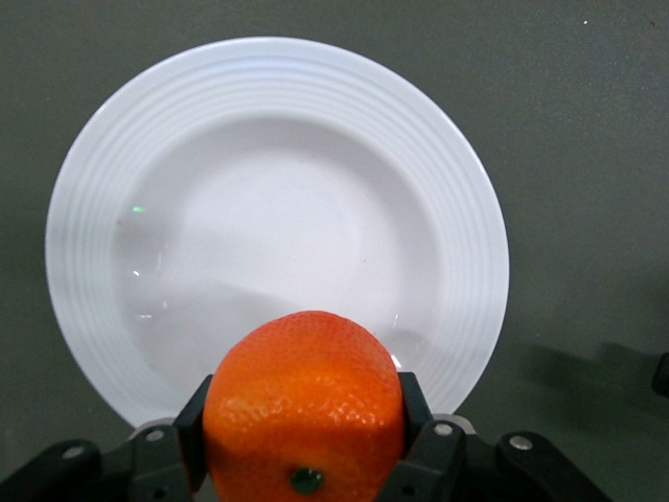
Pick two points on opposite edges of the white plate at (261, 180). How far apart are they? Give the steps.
Physical span ≈ 21.4 cm
Edge pixels: (46, 238), (500, 218)
Span in the image = √((500 − 46)² + (238 − 218)²) = 454 px
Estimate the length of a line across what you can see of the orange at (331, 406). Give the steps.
Physical span ≈ 5.8 cm
Edge pixels: (205, 406), (401, 406)
Span in the image = 401 − 205 = 196 px
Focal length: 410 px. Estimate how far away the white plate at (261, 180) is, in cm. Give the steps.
Distance from the camera = focal length × physical span ÷ span in the image = 410 × 21.4 ÷ 454 = 19.3 cm
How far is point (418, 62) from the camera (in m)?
0.20
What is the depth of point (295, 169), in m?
0.20
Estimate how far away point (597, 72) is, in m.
0.20
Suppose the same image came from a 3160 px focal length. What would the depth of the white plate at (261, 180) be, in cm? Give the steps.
Distance from the camera = focal length × physical span ÷ span in the image = 3160 × 21.4 ÷ 454 = 149.0 cm
